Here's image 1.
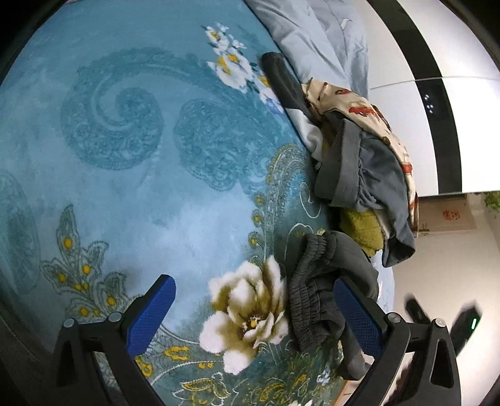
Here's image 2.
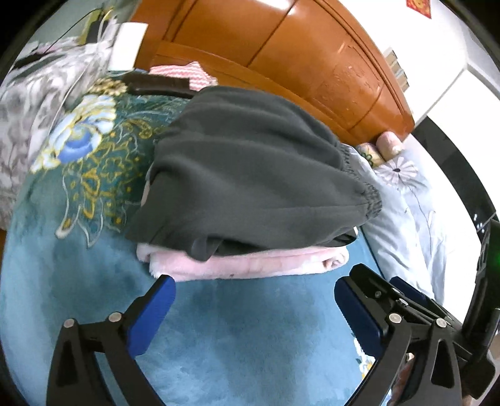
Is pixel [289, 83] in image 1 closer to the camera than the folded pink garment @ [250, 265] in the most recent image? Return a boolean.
false
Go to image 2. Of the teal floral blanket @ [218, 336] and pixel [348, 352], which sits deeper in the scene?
pixel [348, 352]
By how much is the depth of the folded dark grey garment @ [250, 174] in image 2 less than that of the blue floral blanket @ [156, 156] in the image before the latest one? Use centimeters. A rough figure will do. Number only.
3
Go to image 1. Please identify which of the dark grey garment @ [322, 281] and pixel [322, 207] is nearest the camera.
dark grey garment @ [322, 281]
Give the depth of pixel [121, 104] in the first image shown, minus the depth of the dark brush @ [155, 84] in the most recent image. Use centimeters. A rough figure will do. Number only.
-19
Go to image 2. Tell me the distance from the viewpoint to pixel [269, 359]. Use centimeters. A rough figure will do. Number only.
16
